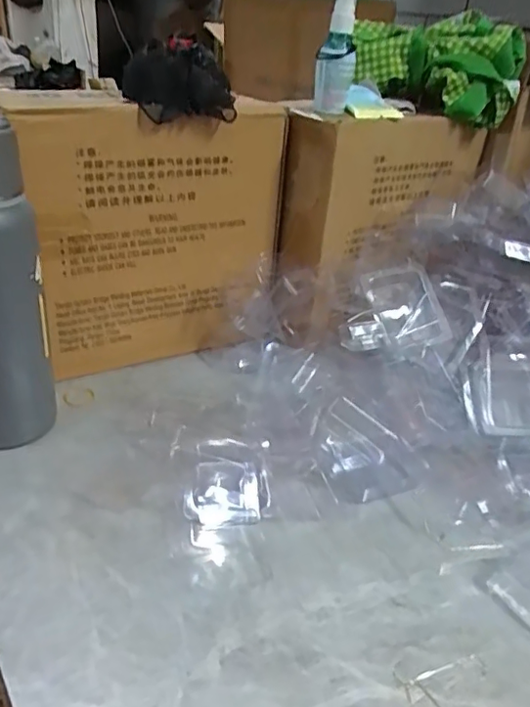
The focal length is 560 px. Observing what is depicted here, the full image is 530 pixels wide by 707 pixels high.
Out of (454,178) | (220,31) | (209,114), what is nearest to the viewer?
(209,114)

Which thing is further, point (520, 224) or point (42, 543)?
point (520, 224)

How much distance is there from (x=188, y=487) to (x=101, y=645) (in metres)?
0.145

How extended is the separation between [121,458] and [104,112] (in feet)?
1.016

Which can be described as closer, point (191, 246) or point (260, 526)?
point (260, 526)

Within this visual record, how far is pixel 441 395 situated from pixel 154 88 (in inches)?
16.28

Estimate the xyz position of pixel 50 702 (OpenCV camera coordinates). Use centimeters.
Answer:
(-12.4, 20.1, 32.7)

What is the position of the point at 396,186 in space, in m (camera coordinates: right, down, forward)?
(0.156, -0.199, 0.664)

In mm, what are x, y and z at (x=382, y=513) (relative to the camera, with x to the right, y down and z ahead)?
(101, 138, 484)

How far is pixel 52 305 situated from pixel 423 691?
454 millimetres

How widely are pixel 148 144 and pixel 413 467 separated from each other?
1.295 feet

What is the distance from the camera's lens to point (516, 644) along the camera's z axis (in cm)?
38.7

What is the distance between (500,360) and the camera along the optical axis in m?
0.565

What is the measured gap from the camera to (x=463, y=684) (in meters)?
0.360

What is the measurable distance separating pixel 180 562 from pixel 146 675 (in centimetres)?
8.4

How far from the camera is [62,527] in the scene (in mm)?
436

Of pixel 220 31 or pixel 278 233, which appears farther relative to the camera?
pixel 220 31

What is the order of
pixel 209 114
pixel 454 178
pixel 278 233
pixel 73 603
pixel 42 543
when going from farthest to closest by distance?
pixel 454 178 → pixel 278 233 → pixel 209 114 → pixel 42 543 → pixel 73 603

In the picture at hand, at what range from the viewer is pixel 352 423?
0.541 metres

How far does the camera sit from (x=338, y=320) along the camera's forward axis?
0.685 m

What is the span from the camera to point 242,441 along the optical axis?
0.531m

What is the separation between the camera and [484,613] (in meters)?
0.407

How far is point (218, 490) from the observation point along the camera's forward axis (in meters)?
0.480
